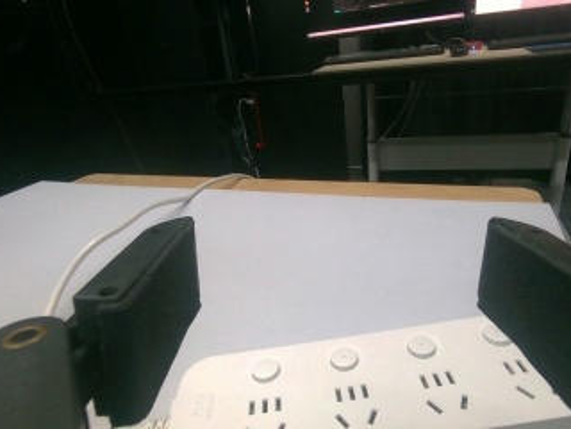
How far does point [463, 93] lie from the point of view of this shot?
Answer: 1.920 metres.
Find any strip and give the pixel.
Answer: [382, 379]
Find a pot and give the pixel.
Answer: I don't see the pot anywhere in the frame.
